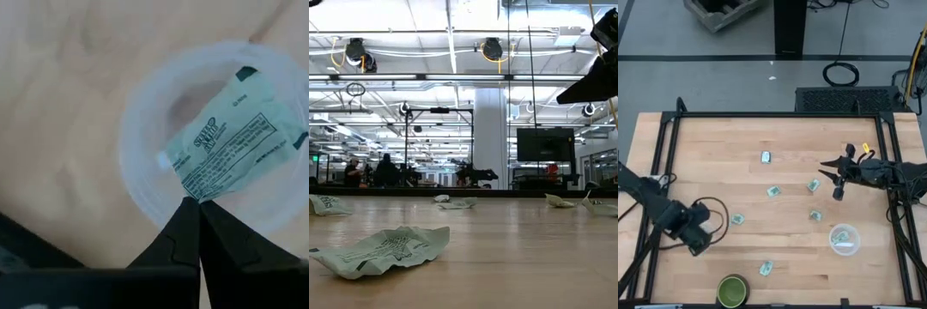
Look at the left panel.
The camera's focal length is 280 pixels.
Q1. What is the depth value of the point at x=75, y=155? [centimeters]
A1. About 22.0 centimeters from the camera.

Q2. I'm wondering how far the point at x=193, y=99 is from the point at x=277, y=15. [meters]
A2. The distance is about 0.075 meters.

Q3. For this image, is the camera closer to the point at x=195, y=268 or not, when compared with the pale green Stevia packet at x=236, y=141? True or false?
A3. true

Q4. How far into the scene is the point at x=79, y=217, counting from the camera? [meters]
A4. About 0.241 meters.

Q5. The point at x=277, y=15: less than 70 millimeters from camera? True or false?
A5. false

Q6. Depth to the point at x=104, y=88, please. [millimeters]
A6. It's about 199 millimeters away.

